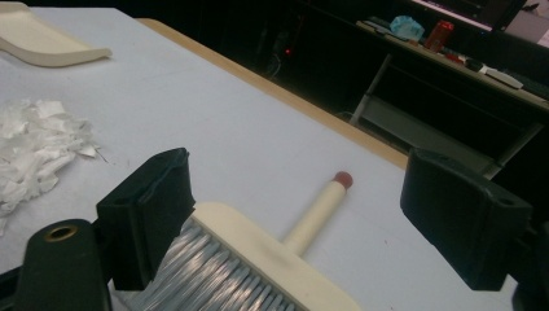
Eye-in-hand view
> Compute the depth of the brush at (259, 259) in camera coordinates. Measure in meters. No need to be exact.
0.20 m
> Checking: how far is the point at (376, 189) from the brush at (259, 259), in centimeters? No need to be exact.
21 cm
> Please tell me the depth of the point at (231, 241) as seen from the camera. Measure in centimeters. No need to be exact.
21 cm
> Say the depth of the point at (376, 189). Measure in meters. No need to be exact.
0.36 m
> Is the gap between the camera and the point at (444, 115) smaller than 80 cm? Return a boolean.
False
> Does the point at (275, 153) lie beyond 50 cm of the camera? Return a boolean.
False
